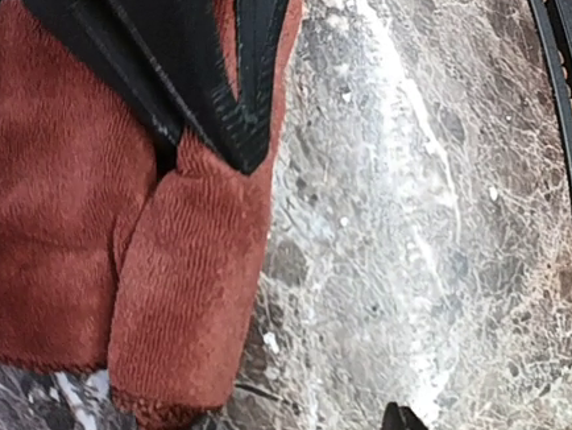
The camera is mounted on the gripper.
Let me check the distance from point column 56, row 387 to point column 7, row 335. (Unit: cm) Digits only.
3.2
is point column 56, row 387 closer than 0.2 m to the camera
yes
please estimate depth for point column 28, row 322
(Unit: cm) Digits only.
13.6
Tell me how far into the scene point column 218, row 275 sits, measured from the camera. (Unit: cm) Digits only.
11.8
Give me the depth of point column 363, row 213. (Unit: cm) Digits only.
16.6
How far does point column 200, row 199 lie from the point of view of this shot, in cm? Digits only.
12.2
